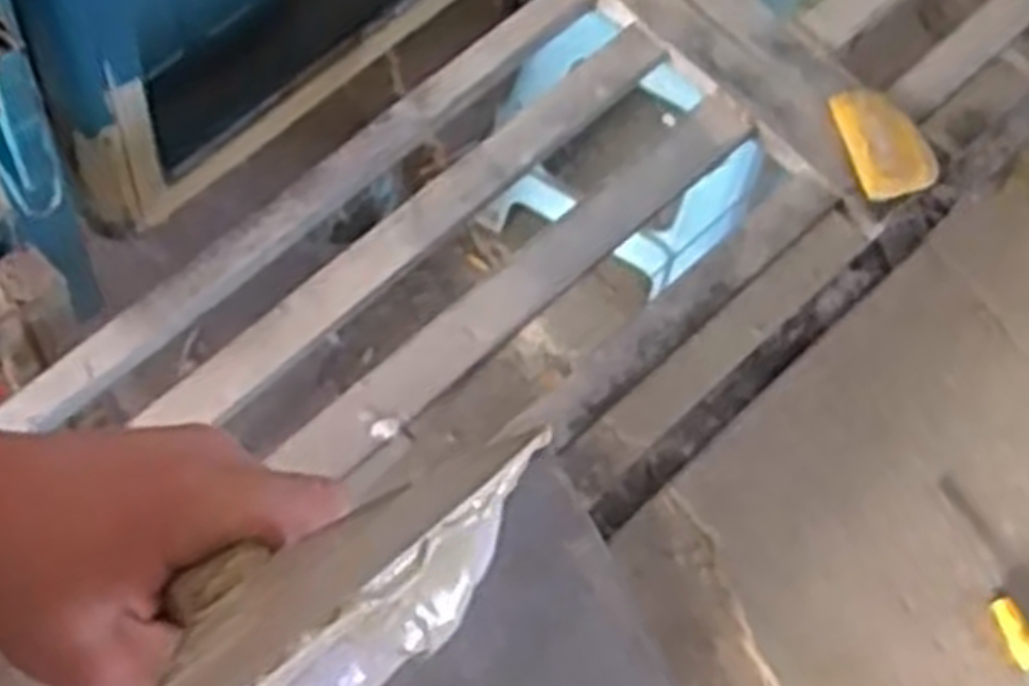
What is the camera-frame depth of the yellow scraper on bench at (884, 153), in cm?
106.9
